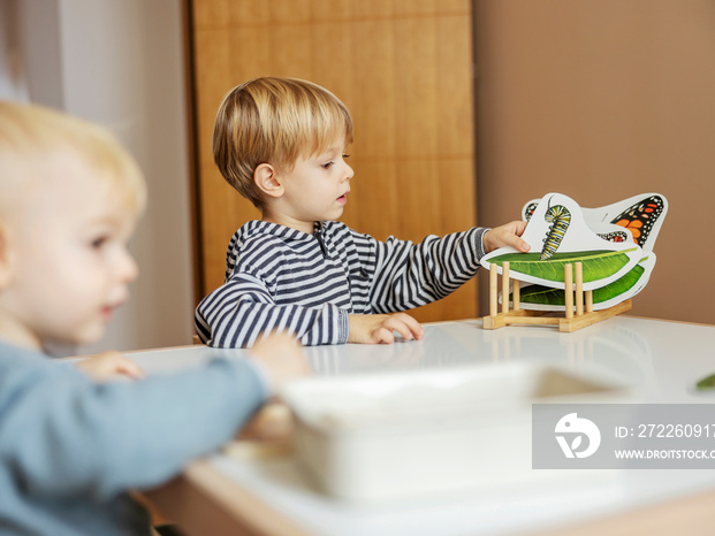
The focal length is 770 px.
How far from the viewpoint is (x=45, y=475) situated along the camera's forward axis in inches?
16.3

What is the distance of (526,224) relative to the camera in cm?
114

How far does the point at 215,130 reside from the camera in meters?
1.28

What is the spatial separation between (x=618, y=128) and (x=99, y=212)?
5.77 ft

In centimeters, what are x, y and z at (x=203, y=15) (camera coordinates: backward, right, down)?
(-251, -50, -82)

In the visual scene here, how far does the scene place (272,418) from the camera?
51 cm

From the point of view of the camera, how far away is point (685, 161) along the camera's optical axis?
72.2 inches

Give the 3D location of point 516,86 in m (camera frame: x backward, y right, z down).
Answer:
(-2.38, 0.49, -0.56)

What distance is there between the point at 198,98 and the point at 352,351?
1864 millimetres

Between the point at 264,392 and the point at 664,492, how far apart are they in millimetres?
236

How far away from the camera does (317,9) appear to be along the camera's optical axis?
2.46 metres

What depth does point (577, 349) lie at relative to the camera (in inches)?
32.3

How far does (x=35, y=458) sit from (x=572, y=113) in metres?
2.01

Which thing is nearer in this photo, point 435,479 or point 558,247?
point 435,479

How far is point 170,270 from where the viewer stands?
2991 mm

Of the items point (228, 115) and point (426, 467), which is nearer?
point (426, 467)

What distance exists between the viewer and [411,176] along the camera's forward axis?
2.47 m

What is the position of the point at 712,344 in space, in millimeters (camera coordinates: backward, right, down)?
(-802, 367, 79)

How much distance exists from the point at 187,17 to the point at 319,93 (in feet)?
5.36

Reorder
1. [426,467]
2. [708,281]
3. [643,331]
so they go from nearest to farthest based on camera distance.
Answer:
[426,467]
[643,331]
[708,281]

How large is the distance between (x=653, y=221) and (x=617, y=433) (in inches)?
29.2

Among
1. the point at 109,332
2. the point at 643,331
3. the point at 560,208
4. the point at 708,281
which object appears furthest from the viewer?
the point at 109,332

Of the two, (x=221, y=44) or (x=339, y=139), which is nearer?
(x=339, y=139)
